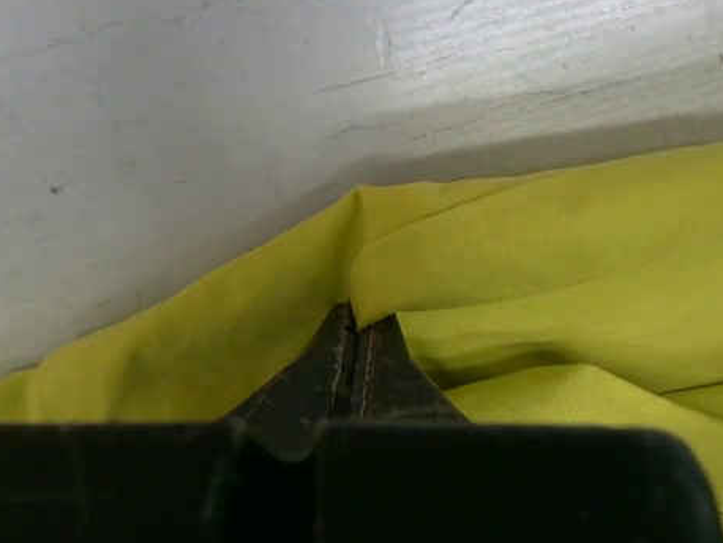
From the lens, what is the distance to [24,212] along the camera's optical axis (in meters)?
0.146

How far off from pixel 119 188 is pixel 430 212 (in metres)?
0.072

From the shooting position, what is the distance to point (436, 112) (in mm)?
139

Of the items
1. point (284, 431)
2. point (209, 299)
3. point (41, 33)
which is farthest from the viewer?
point (209, 299)

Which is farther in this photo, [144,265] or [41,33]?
[144,265]

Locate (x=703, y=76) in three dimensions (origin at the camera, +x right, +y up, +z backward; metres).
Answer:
(0.079, 0.045, -0.138)

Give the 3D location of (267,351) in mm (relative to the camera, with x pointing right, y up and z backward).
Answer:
(-23, -20, -156)

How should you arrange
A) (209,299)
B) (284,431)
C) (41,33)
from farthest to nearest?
(209,299)
(41,33)
(284,431)

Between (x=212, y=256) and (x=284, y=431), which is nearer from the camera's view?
(x=284, y=431)

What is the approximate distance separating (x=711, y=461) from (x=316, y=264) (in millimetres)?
138

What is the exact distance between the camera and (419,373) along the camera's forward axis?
10.1cm

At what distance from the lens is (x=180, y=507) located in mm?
35

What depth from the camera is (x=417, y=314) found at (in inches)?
5.85

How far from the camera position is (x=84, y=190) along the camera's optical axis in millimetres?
144

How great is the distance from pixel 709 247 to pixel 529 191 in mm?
53

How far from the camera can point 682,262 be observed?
151 millimetres

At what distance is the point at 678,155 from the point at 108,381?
0.150 metres

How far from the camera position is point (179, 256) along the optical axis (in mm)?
156

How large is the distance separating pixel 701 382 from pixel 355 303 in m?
0.109

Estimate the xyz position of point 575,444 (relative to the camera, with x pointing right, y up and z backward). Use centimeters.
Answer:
(1.2, -0.9, -3.3)

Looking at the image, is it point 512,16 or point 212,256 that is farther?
point 212,256

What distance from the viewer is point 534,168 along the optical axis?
0.149 metres

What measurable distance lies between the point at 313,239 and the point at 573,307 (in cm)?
6.7
